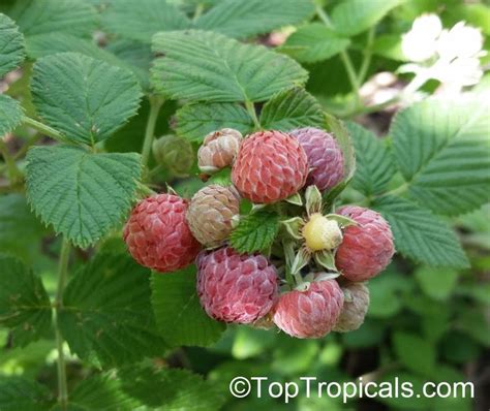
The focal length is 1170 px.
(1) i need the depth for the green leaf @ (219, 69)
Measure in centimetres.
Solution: 33.6 cm.
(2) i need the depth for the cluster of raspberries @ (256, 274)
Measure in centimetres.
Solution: 26.8 cm.
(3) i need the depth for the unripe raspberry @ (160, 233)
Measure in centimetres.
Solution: 27.5 cm.
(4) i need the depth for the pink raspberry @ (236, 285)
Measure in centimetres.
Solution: 26.8 cm.
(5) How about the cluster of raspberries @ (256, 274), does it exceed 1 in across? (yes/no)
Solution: Yes.
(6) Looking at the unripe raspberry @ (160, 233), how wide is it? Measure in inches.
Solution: 0.7 in.
